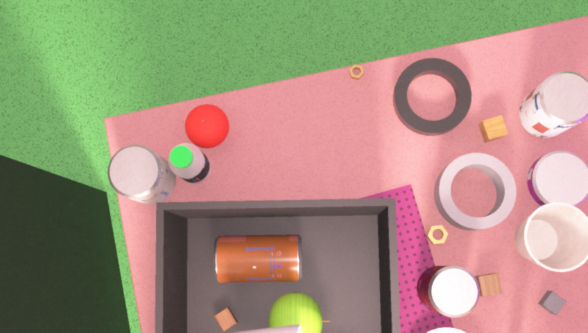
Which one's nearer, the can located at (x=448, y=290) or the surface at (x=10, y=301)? can located at (x=448, y=290)
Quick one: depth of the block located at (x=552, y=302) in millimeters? 1025
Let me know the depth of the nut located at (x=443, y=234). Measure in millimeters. 1054
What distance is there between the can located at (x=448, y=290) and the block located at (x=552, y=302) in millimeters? 191
